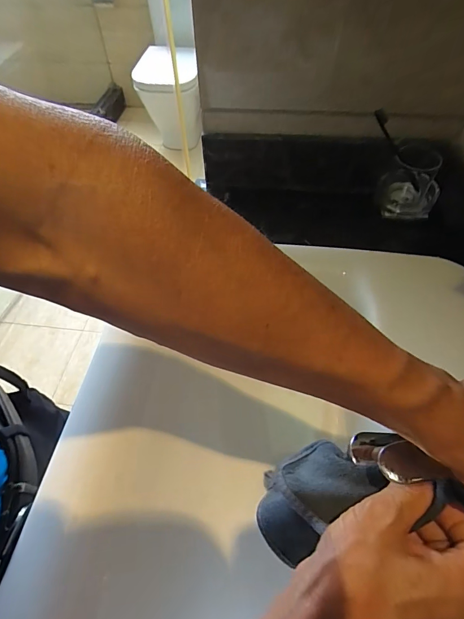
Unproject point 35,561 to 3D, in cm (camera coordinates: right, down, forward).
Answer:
(-16.0, 20.5, 29.1)

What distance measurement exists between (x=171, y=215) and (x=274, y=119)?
1.911 ft

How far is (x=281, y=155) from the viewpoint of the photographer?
66.1 centimetres

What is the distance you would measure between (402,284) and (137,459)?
35.4 cm

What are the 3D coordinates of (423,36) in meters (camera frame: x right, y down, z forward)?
(0.257, -0.366, 0.473)

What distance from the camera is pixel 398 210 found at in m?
0.617

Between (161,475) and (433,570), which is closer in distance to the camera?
(433,570)

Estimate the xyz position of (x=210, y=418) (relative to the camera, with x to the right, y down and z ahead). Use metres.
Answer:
(-0.028, 0.139, 0.454)

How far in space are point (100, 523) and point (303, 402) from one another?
263mm

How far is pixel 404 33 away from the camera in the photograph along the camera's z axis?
0.482m

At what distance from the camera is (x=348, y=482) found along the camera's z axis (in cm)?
24.3

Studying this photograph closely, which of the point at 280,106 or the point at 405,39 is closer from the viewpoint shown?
the point at 405,39

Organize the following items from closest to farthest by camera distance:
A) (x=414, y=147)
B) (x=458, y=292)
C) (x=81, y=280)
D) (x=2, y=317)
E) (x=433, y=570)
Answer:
(x=81, y=280) → (x=433, y=570) → (x=458, y=292) → (x=414, y=147) → (x=2, y=317)

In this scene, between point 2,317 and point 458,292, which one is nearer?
point 458,292

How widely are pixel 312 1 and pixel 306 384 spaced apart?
630mm

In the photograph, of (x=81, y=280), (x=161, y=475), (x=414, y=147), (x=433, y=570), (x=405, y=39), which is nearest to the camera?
(x=81, y=280)

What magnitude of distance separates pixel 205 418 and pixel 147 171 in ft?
1.237

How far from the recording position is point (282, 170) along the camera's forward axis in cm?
67.7

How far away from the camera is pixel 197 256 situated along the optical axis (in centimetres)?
13.4

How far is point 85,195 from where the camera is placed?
0.122 meters

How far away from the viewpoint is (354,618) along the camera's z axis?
0.177 meters

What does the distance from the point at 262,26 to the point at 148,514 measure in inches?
28.79

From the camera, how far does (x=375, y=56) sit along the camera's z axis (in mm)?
514
